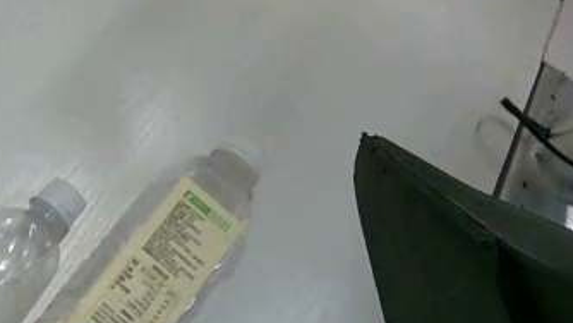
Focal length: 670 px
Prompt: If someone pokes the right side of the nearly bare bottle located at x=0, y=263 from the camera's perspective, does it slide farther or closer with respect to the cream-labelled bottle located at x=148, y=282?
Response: farther

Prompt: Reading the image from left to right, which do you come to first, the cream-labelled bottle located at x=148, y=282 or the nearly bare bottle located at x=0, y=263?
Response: the nearly bare bottle

